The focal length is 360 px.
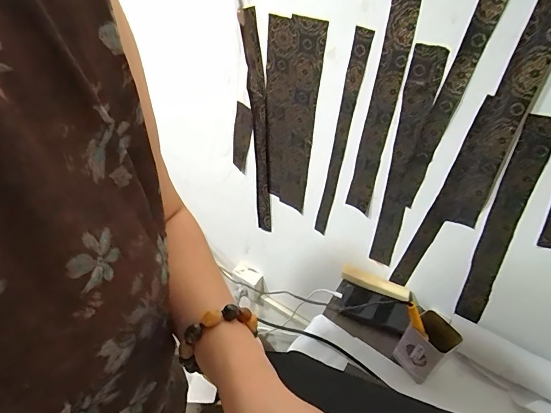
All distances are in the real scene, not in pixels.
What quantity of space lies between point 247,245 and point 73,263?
833 millimetres

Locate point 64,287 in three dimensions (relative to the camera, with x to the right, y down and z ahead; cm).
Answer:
(-11.1, 4.3, 19.0)

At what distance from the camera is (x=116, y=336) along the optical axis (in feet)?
0.71

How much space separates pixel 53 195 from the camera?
18.5cm

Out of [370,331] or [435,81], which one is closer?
[435,81]

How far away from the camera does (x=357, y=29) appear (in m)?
0.56

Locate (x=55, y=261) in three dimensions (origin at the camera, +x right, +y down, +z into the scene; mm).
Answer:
(-114, 28, 186)

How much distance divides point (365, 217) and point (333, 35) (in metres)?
0.35

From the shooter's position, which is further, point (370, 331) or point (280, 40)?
point (370, 331)

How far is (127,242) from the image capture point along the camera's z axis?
22.5 centimetres

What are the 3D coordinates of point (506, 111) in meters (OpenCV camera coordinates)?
(0.320, -0.132, 0.498)

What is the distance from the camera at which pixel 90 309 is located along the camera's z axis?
201 millimetres

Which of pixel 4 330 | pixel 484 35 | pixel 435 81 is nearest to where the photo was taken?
pixel 4 330

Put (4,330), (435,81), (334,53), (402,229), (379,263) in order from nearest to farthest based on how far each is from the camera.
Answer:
(4,330), (435,81), (334,53), (402,229), (379,263)

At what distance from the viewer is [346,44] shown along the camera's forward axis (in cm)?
57.6

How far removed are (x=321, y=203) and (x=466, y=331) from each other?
0.38 meters

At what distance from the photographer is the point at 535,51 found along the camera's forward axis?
0.46 m

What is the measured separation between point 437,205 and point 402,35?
290 mm

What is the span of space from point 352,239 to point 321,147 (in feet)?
0.72

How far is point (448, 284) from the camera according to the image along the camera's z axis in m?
0.71

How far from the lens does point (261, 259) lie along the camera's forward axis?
101.5 cm

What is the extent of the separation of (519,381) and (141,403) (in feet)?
2.22

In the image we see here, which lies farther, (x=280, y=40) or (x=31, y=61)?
(x=280, y=40)
